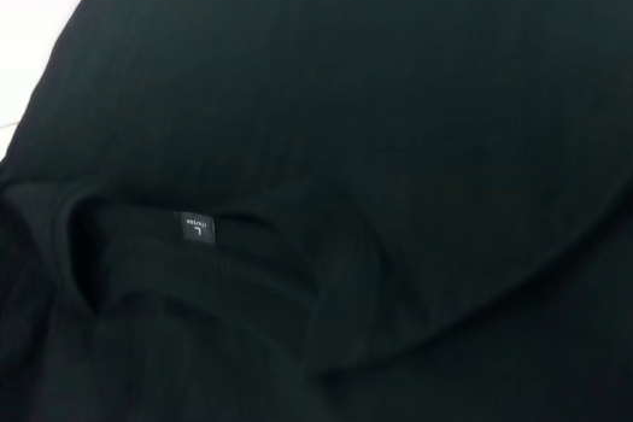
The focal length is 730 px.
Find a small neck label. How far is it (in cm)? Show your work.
Position in the image: (195, 224)
Edge pixels: (182, 227), (214, 227)
Size in pixels = 214 − 182 = 32 px
Real size ≈ 1.5 cm
Distance = focal length × real size / size in pixels = 730 × 1.5 / 32 = 34.2 cm
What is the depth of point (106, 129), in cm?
48.9
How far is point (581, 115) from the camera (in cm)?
29.5
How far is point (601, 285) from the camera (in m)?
0.251
